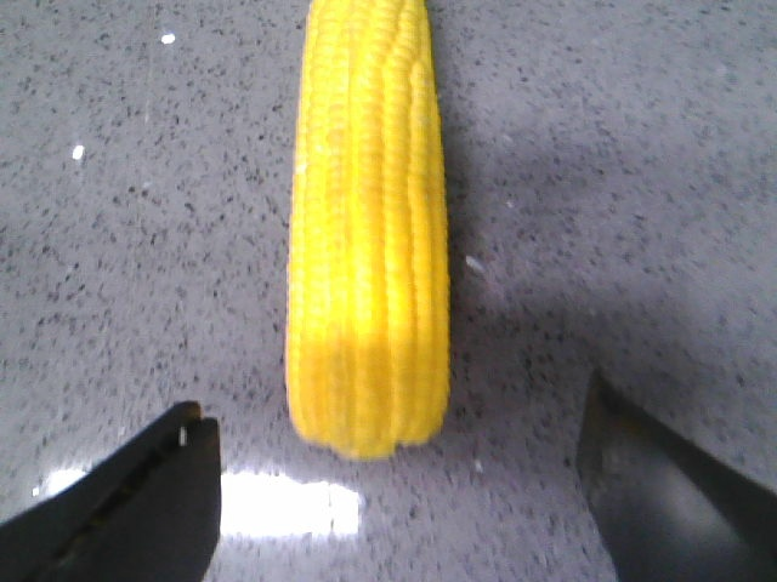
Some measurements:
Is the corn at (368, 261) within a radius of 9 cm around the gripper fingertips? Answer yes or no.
Yes.
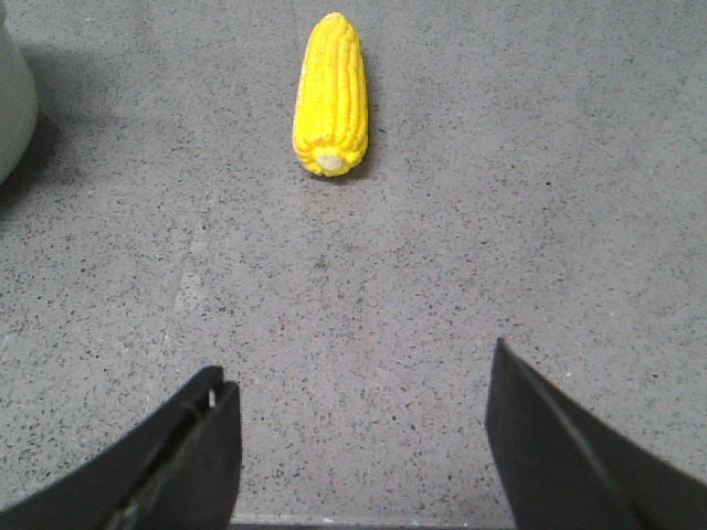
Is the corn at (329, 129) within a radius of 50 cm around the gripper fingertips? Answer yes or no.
Yes.
